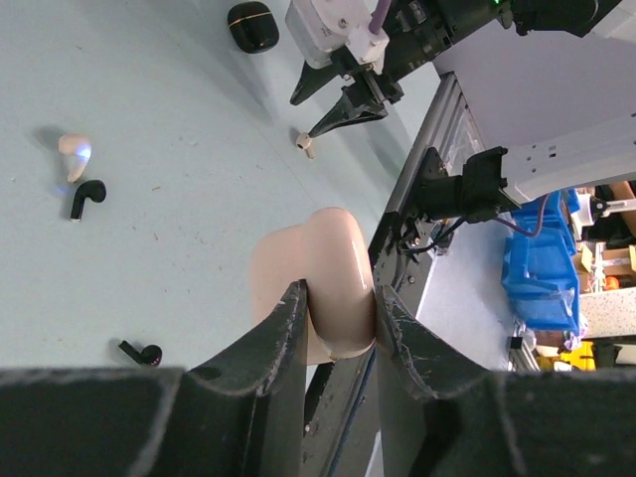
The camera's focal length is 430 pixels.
| distance camera to the spot at pixel (500, 238) | 35.9 in |
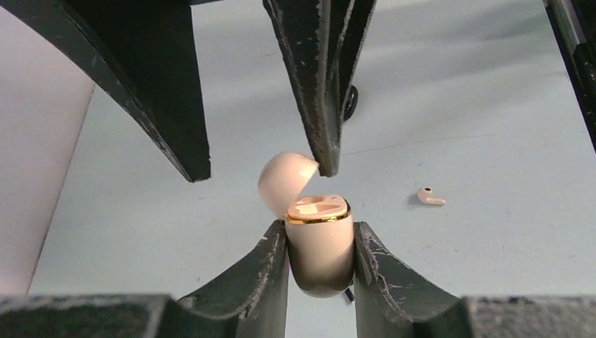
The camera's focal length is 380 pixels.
| distance camera to the spot at pixel (301, 66) | 4.6 in |
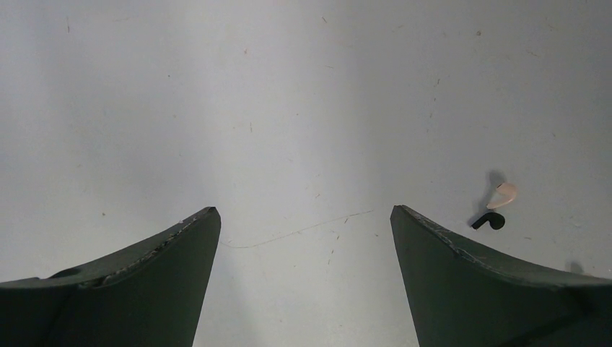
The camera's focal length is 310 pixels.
| distance camera to the spot at pixel (98, 81) | 10.7 in |
